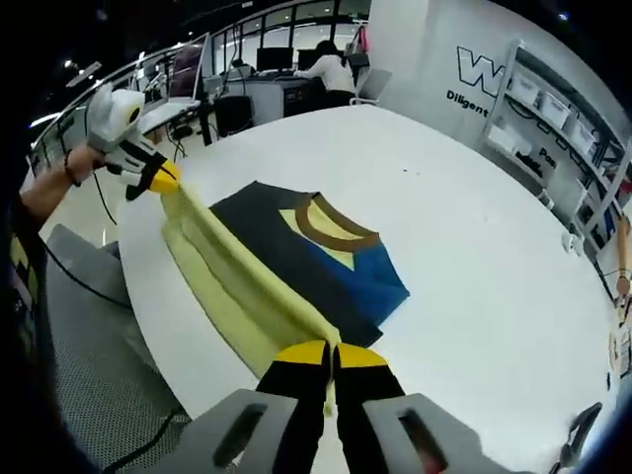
How far into the scene is the yellow fabric @ x=227, y=276, counting from the camera?
20.1 cm

How far into the scene is the spot at x=397, y=375, counting from the camera?
18.5 cm

How far into the scene is the garment @ x=296, y=262, counting from the camera?
26.3 cm

How far into the scene is the spot at x=375, y=278, counting from the camera?
25.5 cm

How far into the scene is the spot at x=428, y=234, counting from the camera?
32.5 cm

How far into the scene is the spot at x=227, y=85, counting from the camera?
187.7 cm

